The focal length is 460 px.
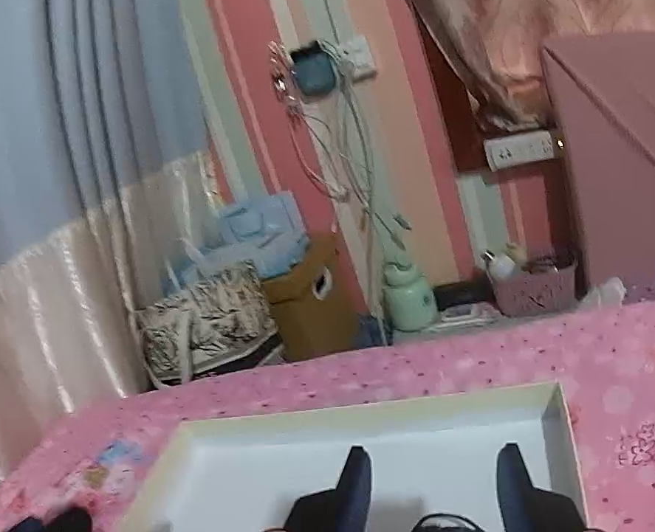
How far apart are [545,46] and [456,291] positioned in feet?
1.956

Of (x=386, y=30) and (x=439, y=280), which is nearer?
(x=386, y=30)

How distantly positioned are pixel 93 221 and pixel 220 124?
0.506 metres

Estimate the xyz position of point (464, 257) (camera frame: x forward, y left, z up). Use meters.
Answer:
(1.037, -0.320, 0.024)

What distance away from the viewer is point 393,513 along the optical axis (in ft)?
0.851

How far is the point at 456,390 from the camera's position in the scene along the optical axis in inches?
13.27

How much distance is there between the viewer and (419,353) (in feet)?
1.323

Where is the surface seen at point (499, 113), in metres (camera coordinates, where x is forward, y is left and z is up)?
(0.888, -0.348, 0.338)

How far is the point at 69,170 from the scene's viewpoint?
60.0 centimetres

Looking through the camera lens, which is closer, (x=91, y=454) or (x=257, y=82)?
(x=91, y=454)

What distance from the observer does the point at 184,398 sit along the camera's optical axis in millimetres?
488

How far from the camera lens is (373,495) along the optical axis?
0.279 metres

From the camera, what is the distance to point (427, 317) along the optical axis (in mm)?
1034

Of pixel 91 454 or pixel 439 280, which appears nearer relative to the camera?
pixel 91 454

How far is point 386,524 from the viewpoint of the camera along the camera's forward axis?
0.253 meters

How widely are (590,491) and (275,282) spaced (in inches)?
27.77

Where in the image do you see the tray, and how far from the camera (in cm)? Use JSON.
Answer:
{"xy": [357, 426], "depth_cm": 33.0}

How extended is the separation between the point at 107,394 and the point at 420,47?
2.857 ft
